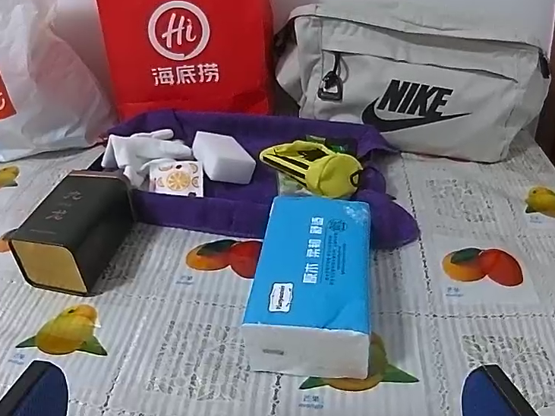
In this photo, which way must the blue tissue pack travel vertically to reach the small orange-print packet: up or down? -> Up.
Which direction, right or left, gets the white sponge block @ (x=225, y=156) over to the blue tissue pack? -> Right.
In the camera image, is the blue tissue pack up or down from the white sponge block @ (x=225, y=156)? -> Down.
With the camera as the reference point, is the small orange-print packet farther or closer than the blue tissue pack? -> Farther.
From the camera's view, does the purple cloth @ (x=225, y=209) sit to the right or to the left of the blue tissue pack? -> Left.
In image coordinates, is the small orange-print packet located right or left of the blue tissue pack? -> Left.
Destination is the blue tissue pack. Moving the white sponge block @ (x=225, y=156) there: closer to the camera or farther from the camera? -> Closer.
From the purple cloth @ (x=225, y=209), which vertical direction in the image leads to the blue tissue pack? Say up or down. -> Down.
